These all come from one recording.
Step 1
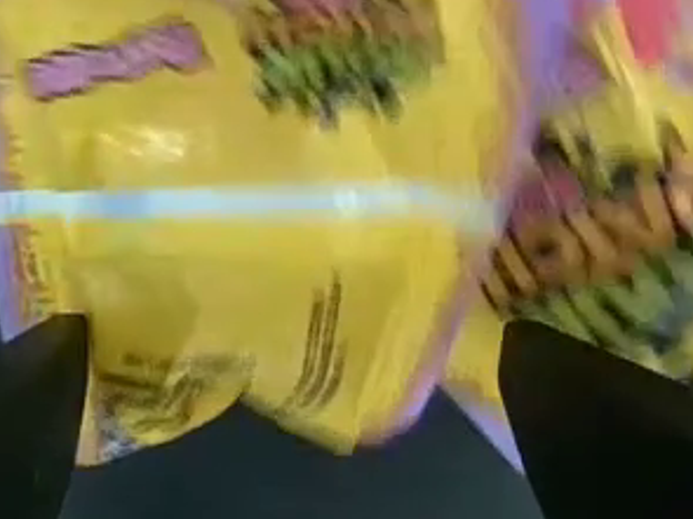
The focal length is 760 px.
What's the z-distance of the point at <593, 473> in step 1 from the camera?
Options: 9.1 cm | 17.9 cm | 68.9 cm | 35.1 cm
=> 9.1 cm
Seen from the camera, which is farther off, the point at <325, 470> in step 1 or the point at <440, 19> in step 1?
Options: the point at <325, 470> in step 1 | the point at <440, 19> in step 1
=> the point at <325, 470> in step 1
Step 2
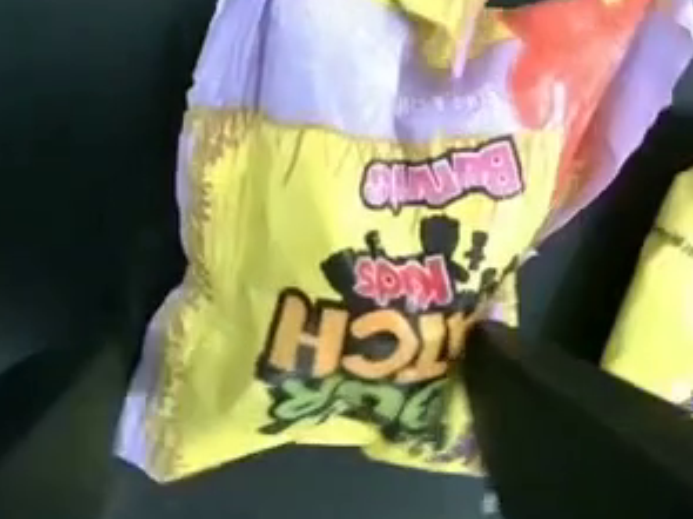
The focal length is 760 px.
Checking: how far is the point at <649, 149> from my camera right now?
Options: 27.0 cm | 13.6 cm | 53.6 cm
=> 13.6 cm
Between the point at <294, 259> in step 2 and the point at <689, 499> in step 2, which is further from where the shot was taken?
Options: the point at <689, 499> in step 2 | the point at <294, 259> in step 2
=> the point at <294, 259> in step 2
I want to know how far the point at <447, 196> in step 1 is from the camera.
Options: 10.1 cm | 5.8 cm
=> 10.1 cm
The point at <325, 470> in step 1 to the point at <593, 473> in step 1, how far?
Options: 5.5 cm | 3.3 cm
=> 5.5 cm
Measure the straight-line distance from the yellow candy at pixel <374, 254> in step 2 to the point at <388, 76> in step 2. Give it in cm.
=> 2.2 cm.
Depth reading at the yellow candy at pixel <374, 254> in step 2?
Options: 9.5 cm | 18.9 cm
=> 9.5 cm
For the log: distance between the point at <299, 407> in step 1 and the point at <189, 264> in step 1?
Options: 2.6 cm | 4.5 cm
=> 2.6 cm
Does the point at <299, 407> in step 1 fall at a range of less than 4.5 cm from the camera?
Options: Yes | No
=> No
